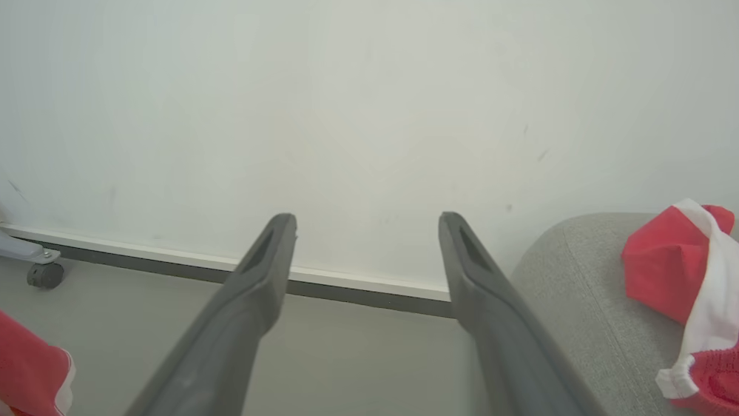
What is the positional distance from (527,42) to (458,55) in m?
0.088

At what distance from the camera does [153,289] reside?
29.98 inches

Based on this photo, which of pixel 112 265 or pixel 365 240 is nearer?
pixel 365 240

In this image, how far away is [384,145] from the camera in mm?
559

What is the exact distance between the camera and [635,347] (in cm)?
24.6

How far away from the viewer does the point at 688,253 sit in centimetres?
23.0

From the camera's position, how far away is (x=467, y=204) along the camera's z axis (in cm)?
57.1

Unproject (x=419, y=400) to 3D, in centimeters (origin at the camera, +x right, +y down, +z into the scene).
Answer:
(7.7, 29.9, 54.7)

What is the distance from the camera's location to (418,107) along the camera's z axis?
522 millimetres

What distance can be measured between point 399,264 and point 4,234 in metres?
0.865

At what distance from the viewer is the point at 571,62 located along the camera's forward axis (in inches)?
17.92

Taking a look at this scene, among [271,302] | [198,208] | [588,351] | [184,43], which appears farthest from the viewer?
[198,208]

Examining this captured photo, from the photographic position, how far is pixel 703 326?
0.206 metres

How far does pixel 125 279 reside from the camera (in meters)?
0.784

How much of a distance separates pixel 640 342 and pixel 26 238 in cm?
114.6

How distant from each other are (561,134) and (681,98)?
15.0 cm

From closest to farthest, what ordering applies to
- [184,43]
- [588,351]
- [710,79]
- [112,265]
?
1. [588,351]
2. [710,79]
3. [184,43]
4. [112,265]

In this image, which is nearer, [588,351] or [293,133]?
[588,351]

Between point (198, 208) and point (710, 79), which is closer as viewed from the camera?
point (710, 79)

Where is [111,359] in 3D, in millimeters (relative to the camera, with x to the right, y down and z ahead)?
(-449, 263, 615)

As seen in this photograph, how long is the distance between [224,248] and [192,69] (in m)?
0.337

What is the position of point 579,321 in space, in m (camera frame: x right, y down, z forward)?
(0.179, 0.097, 0.297)
